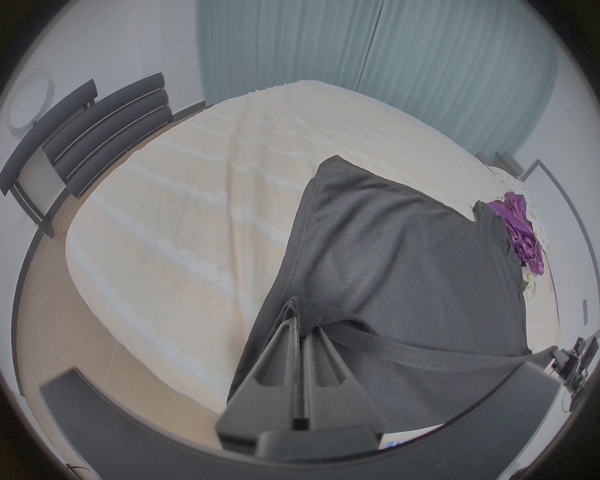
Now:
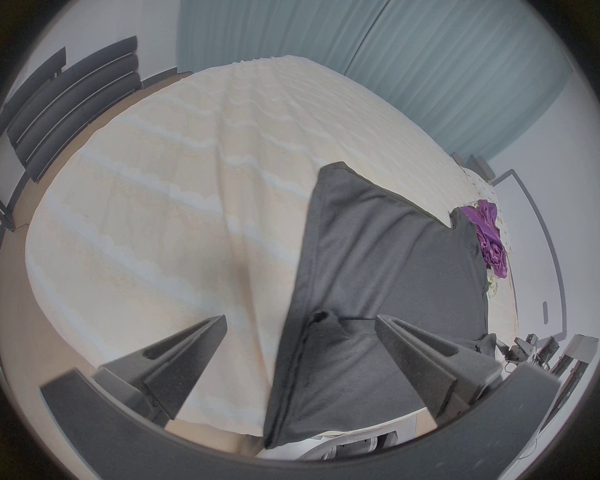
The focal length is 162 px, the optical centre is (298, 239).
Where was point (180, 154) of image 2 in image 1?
[200, 166]
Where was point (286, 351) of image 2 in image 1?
[265, 320]
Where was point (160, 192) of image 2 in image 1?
[183, 192]
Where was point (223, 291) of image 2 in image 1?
[219, 262]
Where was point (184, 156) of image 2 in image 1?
[204, 167]
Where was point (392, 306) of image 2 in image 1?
[394, 294]
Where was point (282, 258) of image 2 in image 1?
[273, 239]
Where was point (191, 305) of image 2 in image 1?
[192, 271]
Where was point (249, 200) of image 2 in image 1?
[251, 195]
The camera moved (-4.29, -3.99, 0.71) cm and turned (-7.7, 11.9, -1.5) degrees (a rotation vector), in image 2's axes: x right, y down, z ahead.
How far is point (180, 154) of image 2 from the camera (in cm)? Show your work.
Same point in image 1: (200, 166)
Lens distortion: too large to triangulate
Estimated depth ≈ 15.0 cm
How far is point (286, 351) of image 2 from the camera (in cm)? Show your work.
Same point in image 1: (265, 320)
Lens distortion: too large to triangulate
Estimated depth ≈ 11.1 cm
